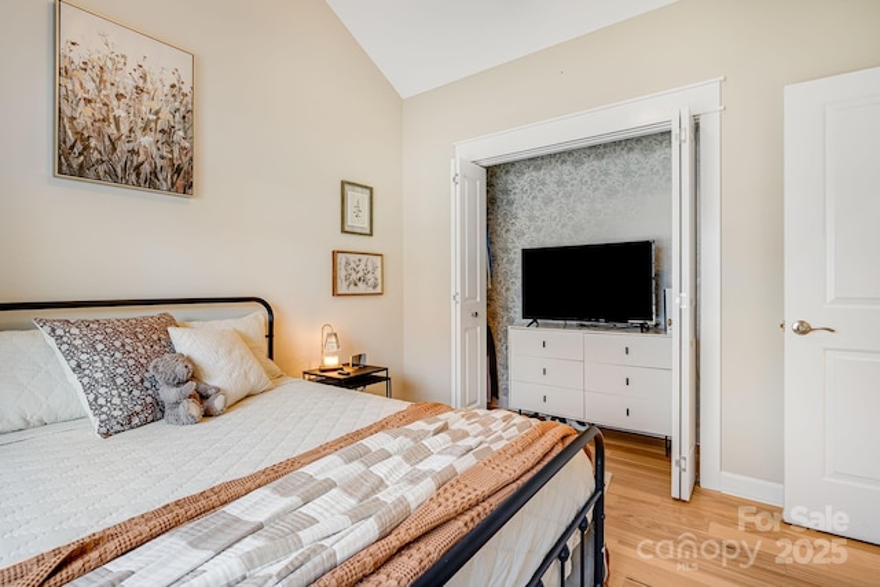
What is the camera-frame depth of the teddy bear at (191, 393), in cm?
163.7
